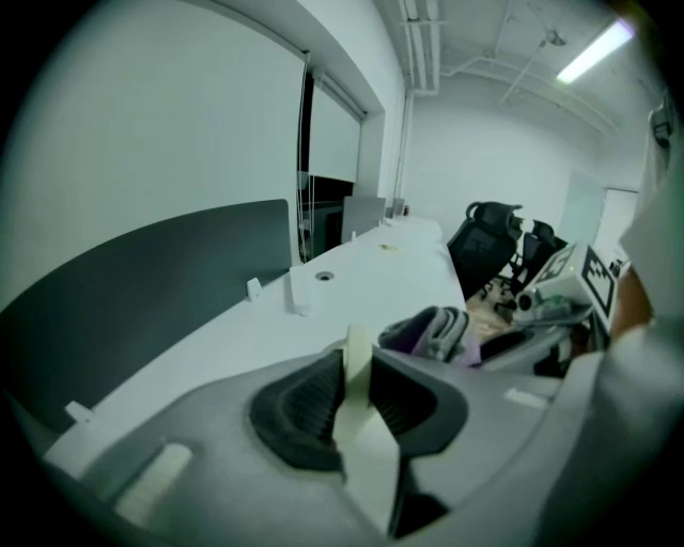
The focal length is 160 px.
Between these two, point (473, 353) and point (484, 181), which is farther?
point (484, 181)

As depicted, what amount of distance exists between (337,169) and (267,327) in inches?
44.07

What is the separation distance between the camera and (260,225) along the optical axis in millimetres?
380

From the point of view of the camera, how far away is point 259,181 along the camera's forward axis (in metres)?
0.515

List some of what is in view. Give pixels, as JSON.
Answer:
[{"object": "dark partition", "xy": [140, 290]}]

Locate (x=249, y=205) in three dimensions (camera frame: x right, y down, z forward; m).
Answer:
(-0.235, -0.158, 0.335)

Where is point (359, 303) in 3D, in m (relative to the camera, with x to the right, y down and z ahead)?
(0.032, 0.090, 0.445)

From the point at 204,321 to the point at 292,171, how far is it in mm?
673

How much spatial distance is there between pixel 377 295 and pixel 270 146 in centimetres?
68.3

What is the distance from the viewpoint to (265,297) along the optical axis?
1.398 feet

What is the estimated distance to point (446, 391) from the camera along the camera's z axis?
0.164 ft

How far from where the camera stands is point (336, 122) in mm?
843

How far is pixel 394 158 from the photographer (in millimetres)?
1807

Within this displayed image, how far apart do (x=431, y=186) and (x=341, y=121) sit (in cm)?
187.8

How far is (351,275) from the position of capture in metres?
0.585

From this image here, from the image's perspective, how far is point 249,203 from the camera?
0.333 metres

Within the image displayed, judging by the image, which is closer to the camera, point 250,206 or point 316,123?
point 250,206
